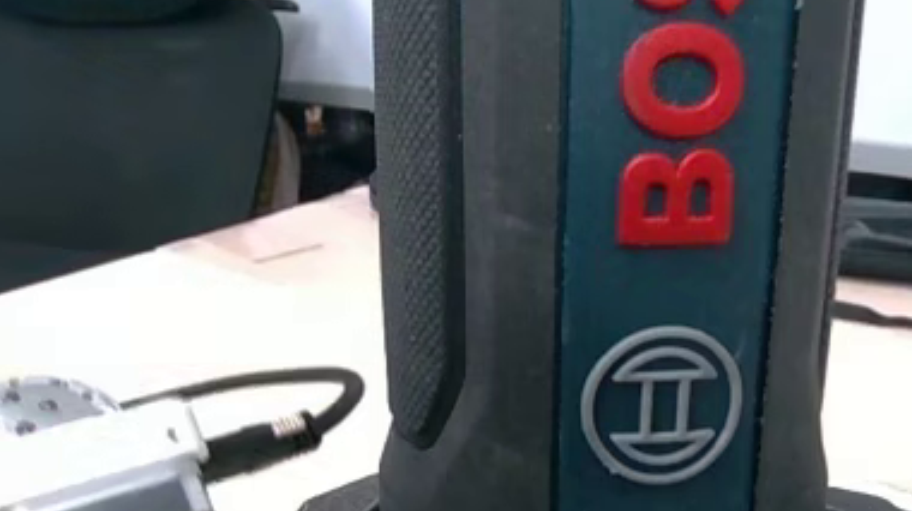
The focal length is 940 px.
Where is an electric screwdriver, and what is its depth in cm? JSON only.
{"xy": [615, 13], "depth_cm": 6.0}
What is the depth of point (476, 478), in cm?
6.8
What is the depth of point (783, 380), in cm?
6.8
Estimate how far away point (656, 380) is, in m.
0.065
